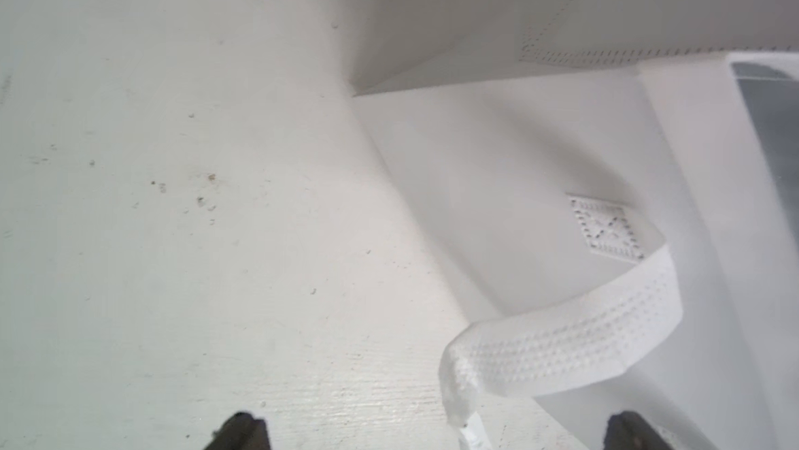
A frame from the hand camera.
Horizontally, the strap handle near column 574, row 329 is offset from the gripper to the right.
The along-axis distance from the fingertips to the strap handle near column 574, row 329 works out to 29 mm.
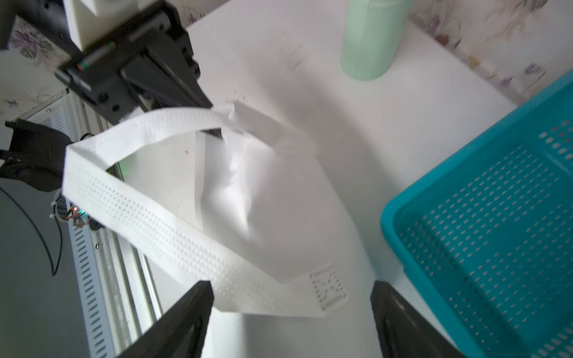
Horizontally, the strap handle near column 148, row 217 is offset from the gripper to the left.
The along-axis distance from the fingertips to the strap handle near column 148, row 217 works out to 27 mm.
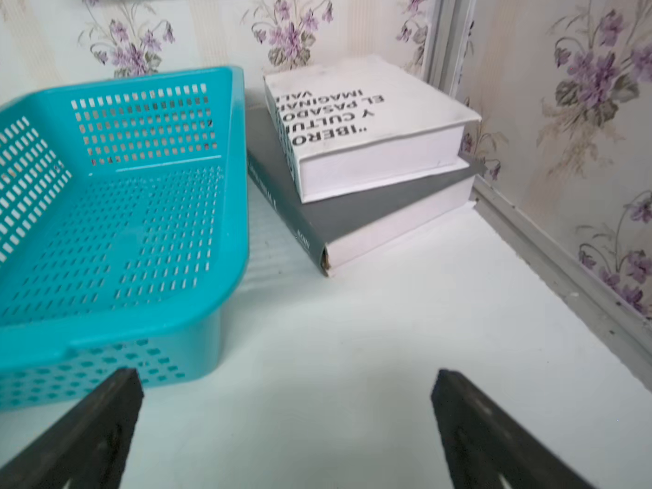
Horizontally, the turquoise perforated basket near column 74, row 221 is offset from the gripper to the left.
The along-axis distance from the fingertips to the turquoise perforated basket near column 74, row 221 works out to 230 mm.
